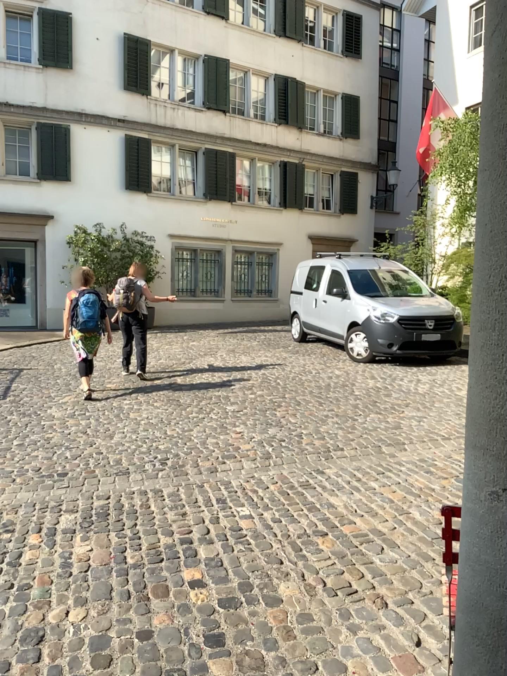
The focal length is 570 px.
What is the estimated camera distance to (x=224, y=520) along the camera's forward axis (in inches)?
135

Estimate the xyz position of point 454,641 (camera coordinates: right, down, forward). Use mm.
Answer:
(431, 659, 1220)

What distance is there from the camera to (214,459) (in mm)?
4512

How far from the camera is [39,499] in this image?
3717 millimetres

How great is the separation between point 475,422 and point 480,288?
277 mm

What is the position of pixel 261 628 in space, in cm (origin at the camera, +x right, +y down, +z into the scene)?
(3, 121, 234)

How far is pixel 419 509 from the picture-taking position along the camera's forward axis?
3488 millimetres

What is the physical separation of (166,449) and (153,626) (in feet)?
7.90

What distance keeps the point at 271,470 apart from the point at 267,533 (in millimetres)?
1054

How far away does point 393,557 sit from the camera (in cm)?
289

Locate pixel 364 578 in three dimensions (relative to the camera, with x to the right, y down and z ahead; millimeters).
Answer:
(524, 1156, 2699)

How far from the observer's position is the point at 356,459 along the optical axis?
4461 millimetres

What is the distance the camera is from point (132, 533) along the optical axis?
10.6 feet

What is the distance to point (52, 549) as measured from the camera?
3.06 meters

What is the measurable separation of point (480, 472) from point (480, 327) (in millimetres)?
293

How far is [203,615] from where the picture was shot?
2.44m
